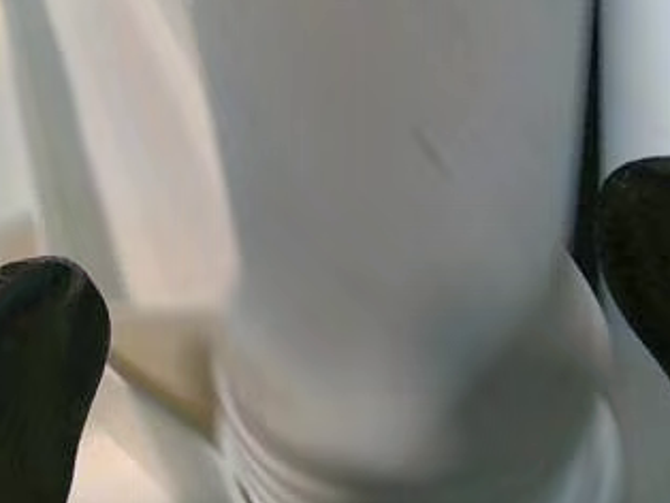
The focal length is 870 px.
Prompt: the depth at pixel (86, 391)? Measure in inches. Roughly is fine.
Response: Approx. 4 in

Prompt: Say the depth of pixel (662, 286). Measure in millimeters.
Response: Approx. 96 mm

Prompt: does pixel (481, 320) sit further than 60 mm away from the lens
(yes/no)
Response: Yes

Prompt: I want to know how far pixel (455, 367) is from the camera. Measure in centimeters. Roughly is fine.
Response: Approx. 10 cm

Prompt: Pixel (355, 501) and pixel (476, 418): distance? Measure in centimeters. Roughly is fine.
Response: Approx. 2 cm

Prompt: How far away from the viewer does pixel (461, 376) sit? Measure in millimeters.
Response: Approx. 105 mm

